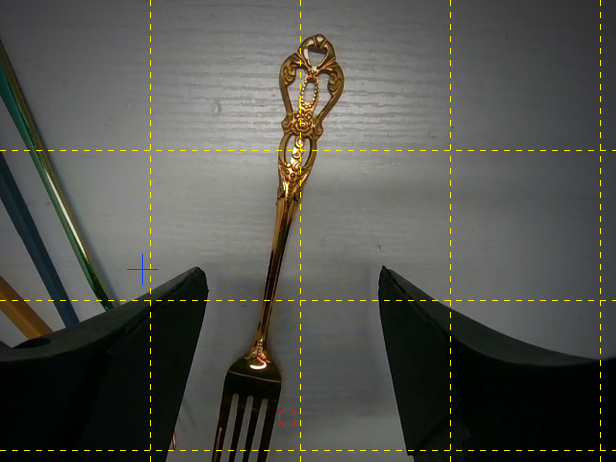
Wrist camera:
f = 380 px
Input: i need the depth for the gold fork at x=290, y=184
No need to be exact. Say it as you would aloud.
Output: Sixteen centimetres.
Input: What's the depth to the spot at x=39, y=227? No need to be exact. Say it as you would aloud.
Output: Sixteen centimetres.
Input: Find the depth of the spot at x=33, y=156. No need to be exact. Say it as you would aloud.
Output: Fifteen centimetres.
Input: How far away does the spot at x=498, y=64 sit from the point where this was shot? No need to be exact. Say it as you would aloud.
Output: Fifteen centimetres.
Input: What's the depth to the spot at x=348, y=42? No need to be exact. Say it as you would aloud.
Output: Fifteen centimetres.
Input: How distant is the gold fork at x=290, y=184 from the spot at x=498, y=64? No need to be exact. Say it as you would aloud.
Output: Ten centimetres.
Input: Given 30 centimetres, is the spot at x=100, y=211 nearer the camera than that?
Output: Yes.
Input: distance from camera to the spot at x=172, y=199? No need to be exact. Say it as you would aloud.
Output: Sixteen centimetres.
